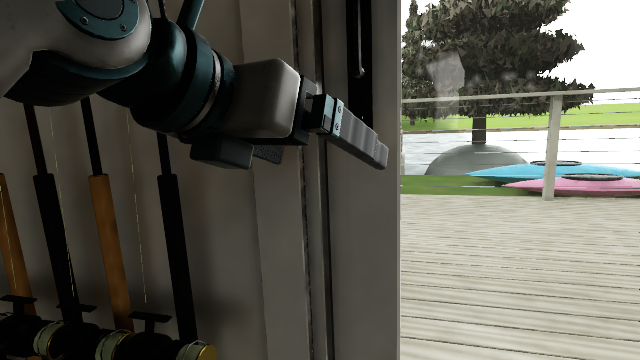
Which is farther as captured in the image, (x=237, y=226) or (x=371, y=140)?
(x=237, y=226)

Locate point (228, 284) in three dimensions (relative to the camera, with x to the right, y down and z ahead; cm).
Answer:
(-15.8, 18.1, 57.4)

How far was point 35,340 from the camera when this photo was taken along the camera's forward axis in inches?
18.53

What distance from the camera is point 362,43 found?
46.4 centimetres

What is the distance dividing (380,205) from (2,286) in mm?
839

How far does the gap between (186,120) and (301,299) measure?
0.392m

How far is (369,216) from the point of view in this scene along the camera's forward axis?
51.3 cm

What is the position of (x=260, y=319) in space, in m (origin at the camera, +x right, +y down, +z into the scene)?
(-0.102, 0.240, 0.571)

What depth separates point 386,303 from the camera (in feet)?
1.752

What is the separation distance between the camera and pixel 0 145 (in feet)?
2.123

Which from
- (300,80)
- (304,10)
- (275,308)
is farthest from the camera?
(275,308)

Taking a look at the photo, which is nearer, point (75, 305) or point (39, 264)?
point (75, 305)

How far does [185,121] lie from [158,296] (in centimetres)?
53.2

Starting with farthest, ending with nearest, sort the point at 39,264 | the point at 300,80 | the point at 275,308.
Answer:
the point at 39,264 → the point at 275,308 → the point at 300,80

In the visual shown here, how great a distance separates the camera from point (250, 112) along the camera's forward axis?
0.697ft

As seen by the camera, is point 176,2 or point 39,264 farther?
point 39,264

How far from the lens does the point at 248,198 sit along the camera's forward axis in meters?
0.532

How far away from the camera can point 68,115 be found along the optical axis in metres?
0.591

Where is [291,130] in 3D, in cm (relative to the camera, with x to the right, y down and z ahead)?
(-1.9, -3.4, 22.6)

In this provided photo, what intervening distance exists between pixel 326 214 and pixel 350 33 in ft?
0.889

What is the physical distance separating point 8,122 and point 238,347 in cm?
60.5

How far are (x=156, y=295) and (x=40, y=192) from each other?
0.257 meters

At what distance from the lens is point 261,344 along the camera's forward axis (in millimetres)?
581
